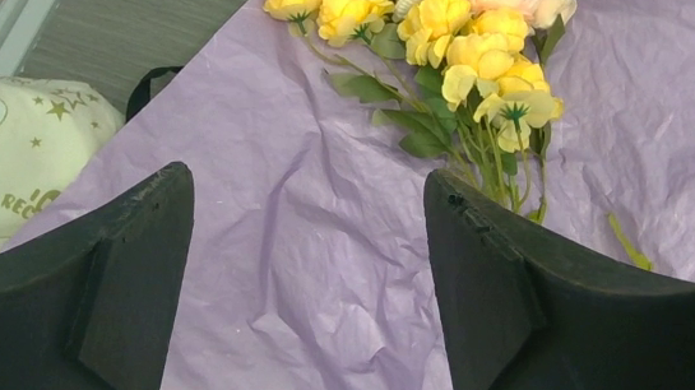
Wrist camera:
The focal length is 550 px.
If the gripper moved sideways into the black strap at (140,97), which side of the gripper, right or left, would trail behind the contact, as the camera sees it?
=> right
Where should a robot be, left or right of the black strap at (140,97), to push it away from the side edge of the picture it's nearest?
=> left
